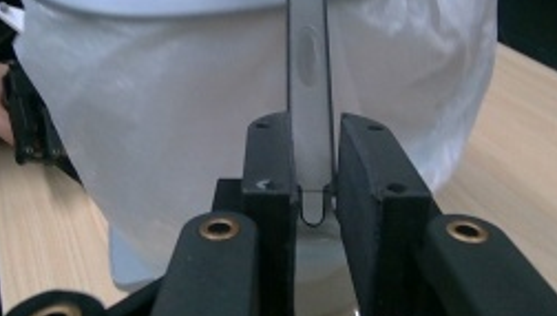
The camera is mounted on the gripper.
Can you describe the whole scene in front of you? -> My black gripper jaws are in the foreground, on either side of a narrow grey piece. Behind them is a bin-like container covered with a thin, whitish plastic bag, on a light wood-grain surface. Some black equipment is partly visible at the left edge.
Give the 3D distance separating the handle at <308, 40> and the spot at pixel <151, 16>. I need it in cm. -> roughly 6.9 centimeters
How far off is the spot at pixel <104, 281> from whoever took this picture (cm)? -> roughly 35.9 centimeters
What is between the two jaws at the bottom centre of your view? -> A long, narrow grey piece
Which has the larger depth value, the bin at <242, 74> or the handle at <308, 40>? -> the bin
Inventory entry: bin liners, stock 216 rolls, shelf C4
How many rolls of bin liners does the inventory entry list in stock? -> The entry lists 216 rolls of bin liners in stock.
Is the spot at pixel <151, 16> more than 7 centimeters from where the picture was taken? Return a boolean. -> true
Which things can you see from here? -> I can see my black gripper, a narrow grey piece, a container covered with a whitish plastic bag, a light wood-grain surface and some black equipment at the left.
